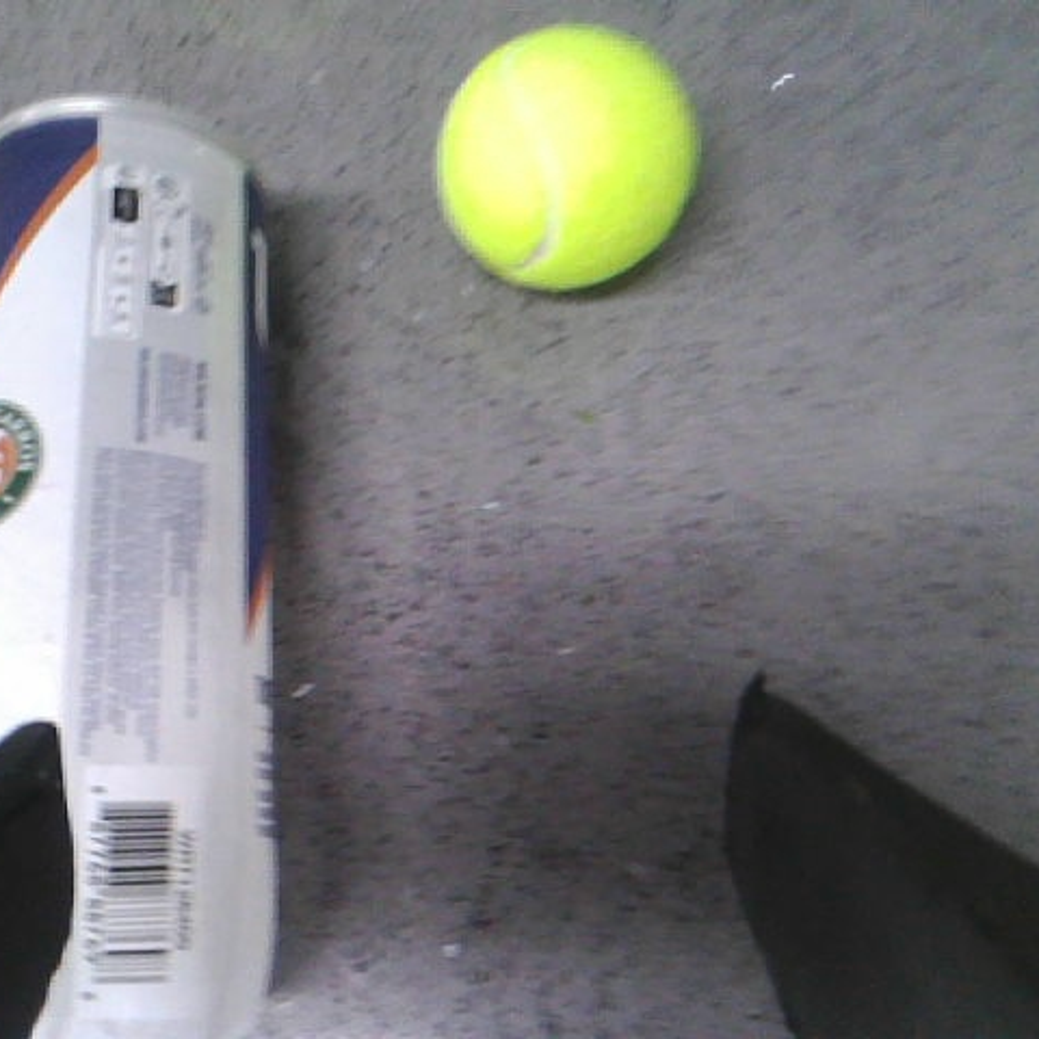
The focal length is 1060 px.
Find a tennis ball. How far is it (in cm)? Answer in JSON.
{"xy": [566, 172], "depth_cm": 26.2}
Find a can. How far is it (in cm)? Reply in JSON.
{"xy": [104, 583], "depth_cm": 21.9}
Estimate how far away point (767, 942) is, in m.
0.107
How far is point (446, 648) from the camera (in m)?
0.280
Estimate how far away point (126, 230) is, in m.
0.248
